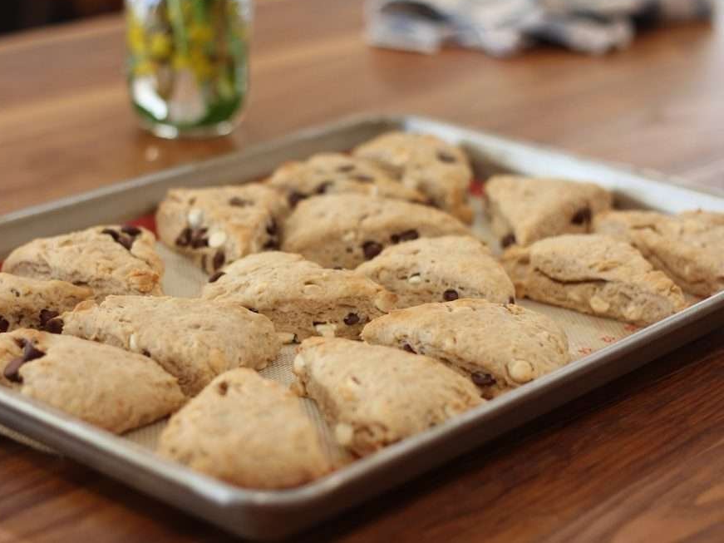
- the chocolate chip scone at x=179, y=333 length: 9 cm
